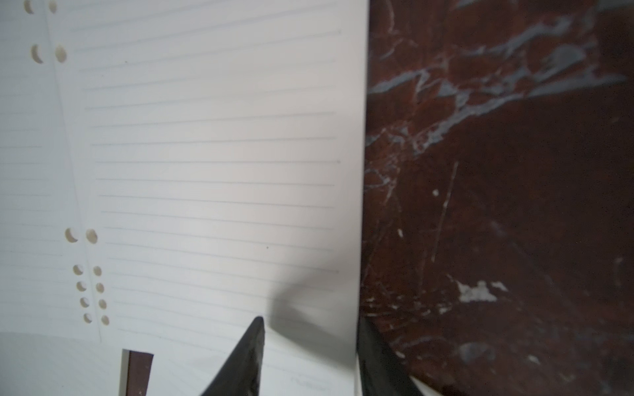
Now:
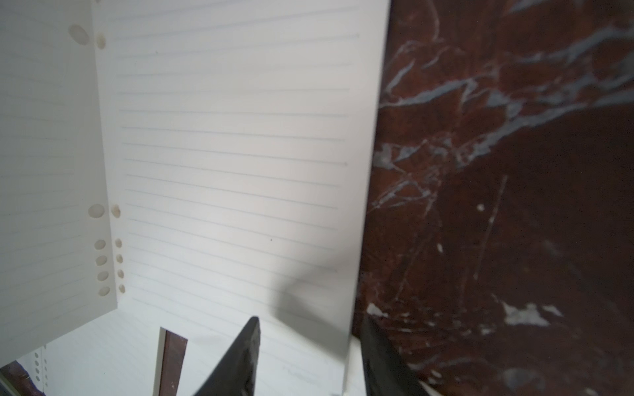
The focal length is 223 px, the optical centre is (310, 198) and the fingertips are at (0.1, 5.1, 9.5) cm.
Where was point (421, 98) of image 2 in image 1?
[379, 88]
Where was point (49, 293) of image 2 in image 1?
out of view
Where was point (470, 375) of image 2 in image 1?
[430, 352]
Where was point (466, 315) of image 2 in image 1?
[425, 296]
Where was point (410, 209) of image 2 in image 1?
[373, 196]
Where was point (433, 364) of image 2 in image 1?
[397, 345]
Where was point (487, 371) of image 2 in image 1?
[445, 347]
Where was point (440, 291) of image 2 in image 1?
[402, 275]
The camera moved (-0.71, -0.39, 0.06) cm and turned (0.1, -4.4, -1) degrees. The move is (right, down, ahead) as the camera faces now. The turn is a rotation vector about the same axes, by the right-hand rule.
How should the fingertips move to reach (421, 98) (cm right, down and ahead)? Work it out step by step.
Same point in image 1: (379, 88)
Lens distortion: small
Corrected for the turn = (379, 88) rotated by (-0.1, 4.4, 1) degrees = (400, 87)
Parallax in x = 400 - 421 = -21 px
Pixels from centre = 400 - 310 = 90 px
Depth = (focal length * move right - pixels from centre * move ahead) / parallax = (223 * (-0.71) - 90 * 0.06) / (-21) = (-158.33 - 5.4) / (-21) = -163.73 / (-21) = 7.8 cm
Right of the camera: about 3.9 cm
Down from the camera: about -3.3 cm
Offset = (right, down, depth) - fingertips = (3.9, -3.3, 7.8) - (0.1, 5.1, 9.5) = (3.8, -8.4, -1.7) cm
Between the fingers? no
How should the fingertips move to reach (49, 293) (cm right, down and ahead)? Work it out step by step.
Same point in image 1: out of view, so can't triangulate
Depth: about 12.1 cm
Right of the camera: about -14.2 cm
Down from the camera: about 4.8 cm
Offset = (right, down, depth) - fingertips = (-14.2, 4.8, 12.1) - (0.1, 5.1, 9.5) = (-14.3, -0.3, 2.6) cm
Between the fingers? no
